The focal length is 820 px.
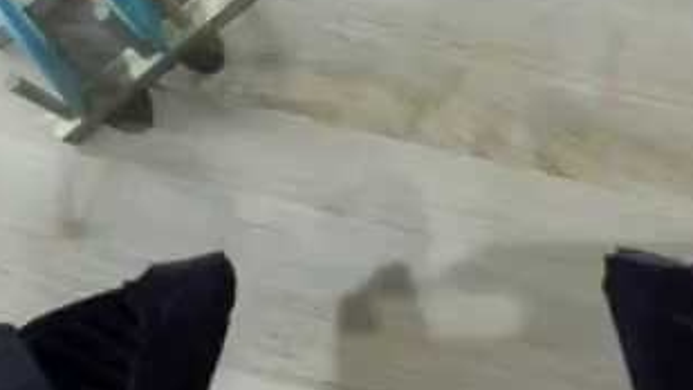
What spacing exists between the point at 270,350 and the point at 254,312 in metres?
0.021

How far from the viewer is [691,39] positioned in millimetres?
426

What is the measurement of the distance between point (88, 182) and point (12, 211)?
0.140 ft

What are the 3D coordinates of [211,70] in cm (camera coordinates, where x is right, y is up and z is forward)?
(-7.1, 6.6, 44.7)

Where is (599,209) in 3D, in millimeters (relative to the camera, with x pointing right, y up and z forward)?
(132, -8, 419)

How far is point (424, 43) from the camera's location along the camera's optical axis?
0.439 meters

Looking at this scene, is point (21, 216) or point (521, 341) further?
point (21, 216)

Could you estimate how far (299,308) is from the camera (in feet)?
1.403

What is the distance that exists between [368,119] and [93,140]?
0.147m

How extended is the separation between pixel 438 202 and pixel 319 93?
0.283 feet

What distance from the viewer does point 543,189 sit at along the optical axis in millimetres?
423

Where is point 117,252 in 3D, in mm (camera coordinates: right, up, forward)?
(-119, -30, 441)

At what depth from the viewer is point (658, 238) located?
0.414 m

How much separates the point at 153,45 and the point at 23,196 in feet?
0.379

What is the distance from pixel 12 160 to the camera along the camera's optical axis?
45.2 centimetres

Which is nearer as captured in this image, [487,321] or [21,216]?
[487,321]

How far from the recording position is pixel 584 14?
0.433m

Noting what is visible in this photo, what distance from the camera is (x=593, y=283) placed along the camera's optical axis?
0.415m

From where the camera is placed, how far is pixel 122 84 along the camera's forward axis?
1.425 feet

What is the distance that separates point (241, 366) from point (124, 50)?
0.593 feet
